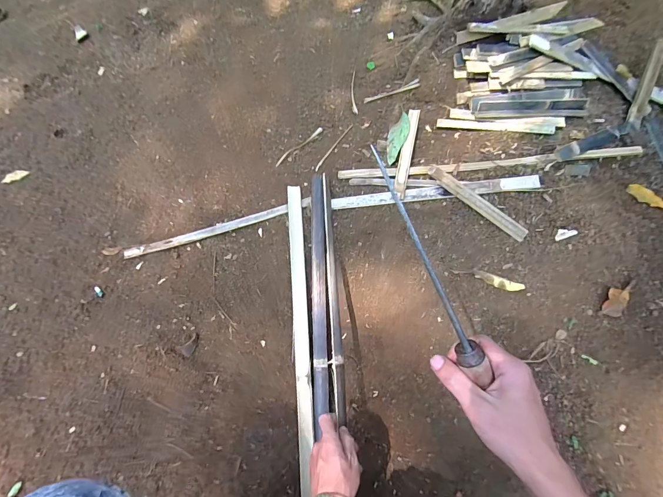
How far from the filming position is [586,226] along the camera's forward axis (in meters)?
0.724

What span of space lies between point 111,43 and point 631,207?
157.8 cm

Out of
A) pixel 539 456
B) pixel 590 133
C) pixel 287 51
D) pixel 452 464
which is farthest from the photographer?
pixel 287 51

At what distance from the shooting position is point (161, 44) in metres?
1.123

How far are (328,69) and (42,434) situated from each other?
1.088m

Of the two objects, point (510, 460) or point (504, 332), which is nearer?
point (510, 460)

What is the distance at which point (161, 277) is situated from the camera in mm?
783

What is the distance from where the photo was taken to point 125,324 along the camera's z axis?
744 millimetres

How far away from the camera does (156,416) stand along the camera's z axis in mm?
675

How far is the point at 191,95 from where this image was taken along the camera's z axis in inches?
39.06

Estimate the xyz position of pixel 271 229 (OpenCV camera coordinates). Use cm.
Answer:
(-14.4, -4.5, 80.4)

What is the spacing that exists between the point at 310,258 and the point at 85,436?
566 mm

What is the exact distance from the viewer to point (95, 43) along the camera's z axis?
112.4 centimetres

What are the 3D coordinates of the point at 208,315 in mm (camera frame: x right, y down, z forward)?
(-270, 147, 740)

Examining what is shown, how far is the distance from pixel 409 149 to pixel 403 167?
5.1 centimetres

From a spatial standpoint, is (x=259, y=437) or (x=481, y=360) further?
(x=259, y=437)

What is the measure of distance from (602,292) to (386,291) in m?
0.448

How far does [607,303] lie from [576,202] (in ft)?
0.724

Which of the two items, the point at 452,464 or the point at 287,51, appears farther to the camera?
the point at 287,51

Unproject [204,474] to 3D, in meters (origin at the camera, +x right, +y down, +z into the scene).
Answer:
(-0.238, 0.425, 0.632)

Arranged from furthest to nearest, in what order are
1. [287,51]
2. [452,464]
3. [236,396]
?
1. [287,51]
2. [236,396]
3. [452,464]

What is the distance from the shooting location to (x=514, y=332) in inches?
27.06

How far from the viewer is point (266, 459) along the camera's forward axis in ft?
2.091
